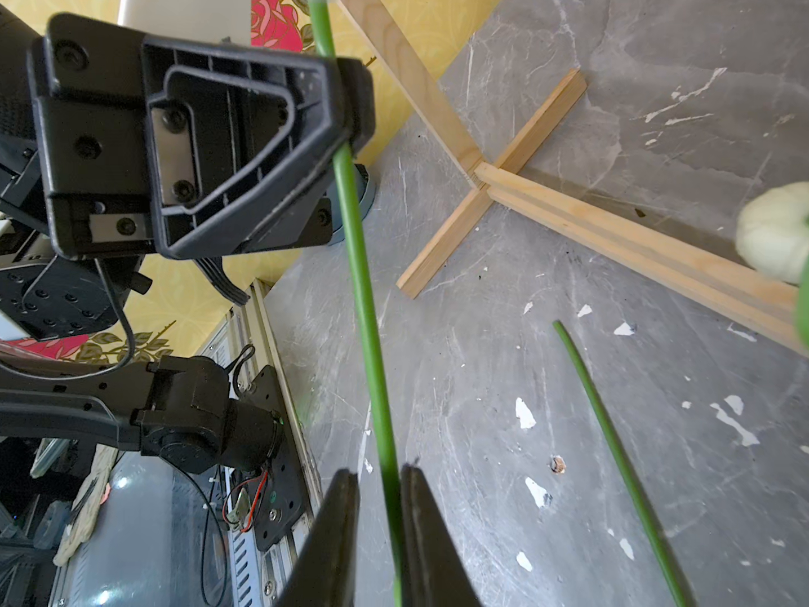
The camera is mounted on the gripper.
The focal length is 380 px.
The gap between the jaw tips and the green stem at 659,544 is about 205 millimeters.
